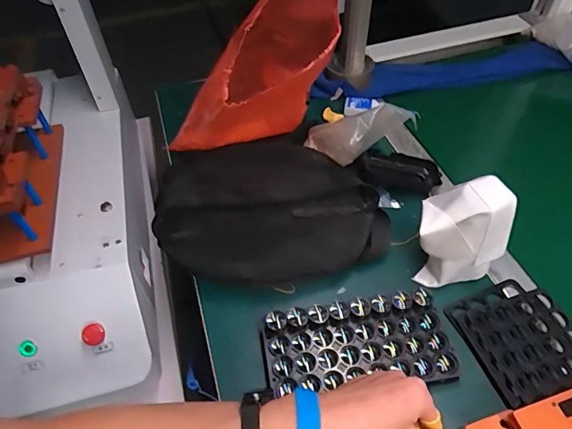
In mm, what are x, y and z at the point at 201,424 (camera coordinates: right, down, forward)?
(-69, 171, 351)

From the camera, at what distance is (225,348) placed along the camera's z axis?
51.4 cm

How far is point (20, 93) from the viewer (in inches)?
23.62

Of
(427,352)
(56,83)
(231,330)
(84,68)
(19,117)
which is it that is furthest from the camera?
(56,83)

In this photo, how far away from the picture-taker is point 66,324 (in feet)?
1.886

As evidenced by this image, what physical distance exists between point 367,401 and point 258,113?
1.213 feet

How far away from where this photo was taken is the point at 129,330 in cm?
58.7

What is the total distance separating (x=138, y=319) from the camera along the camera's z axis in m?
0.587

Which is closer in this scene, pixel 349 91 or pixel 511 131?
pixel 349 91

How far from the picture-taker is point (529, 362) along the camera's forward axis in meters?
0.459

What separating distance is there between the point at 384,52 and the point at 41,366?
0.802 metres

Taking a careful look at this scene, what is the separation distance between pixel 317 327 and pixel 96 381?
13.24 inches

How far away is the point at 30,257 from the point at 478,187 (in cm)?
54.8

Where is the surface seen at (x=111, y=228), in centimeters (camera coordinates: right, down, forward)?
(-25.3, 2.1, 61.9)

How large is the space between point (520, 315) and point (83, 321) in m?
0.541

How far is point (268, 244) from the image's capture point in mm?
545

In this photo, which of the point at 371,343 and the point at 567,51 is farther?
the point at 567,51

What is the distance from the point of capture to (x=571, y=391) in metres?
0.394

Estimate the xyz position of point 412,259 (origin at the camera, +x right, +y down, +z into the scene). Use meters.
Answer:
(0.160, 0.057, 0.555)

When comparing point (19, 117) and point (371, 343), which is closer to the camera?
point (371, 343)

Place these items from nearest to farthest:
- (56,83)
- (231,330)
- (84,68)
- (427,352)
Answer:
(427,352), (231,330), (84,68), (56,83)

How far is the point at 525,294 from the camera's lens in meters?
0.504

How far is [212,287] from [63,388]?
269mm
